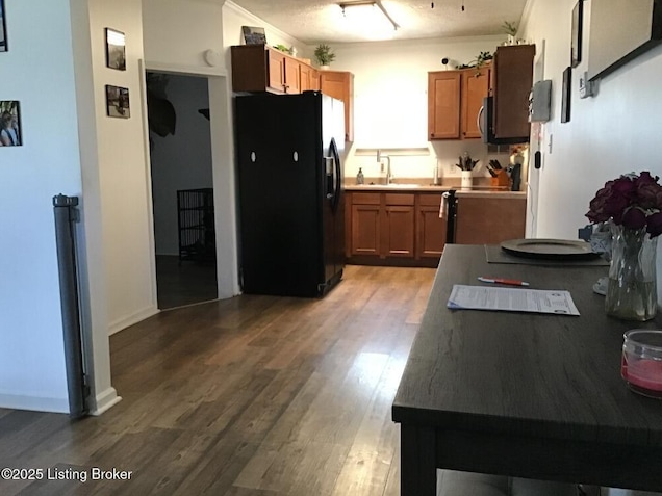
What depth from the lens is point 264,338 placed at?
12.8 feet

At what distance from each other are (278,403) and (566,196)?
1754 mm

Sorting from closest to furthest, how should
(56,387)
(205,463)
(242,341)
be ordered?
(205,463) → (56,387) → (242,341)

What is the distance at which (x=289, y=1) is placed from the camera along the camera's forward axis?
4822mm

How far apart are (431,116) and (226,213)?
2.70 metres

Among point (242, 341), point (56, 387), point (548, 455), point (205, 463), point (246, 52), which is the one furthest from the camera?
point (246, 52)

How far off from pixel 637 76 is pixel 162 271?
5.47 m

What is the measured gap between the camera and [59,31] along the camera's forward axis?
2.52 metres

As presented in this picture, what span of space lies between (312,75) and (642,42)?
510 cm

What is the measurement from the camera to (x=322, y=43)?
6763mm

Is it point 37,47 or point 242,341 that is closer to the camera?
point 37,47

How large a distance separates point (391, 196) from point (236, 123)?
6.63 feet

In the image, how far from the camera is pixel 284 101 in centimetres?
482

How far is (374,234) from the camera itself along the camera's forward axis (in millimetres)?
6426

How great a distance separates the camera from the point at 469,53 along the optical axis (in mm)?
6451

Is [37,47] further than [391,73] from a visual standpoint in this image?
No

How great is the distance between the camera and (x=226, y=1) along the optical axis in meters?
4.74

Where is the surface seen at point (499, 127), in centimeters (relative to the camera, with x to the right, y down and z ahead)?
(131, -94, 454)

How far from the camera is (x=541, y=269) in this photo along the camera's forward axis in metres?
1.72

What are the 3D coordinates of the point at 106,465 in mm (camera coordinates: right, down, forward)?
(-874, 847, 2278)

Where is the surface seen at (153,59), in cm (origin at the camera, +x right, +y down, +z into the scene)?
(-133, -141, 439)

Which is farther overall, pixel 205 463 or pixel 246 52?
pixel 246 52

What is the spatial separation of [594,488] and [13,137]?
2.67 metres
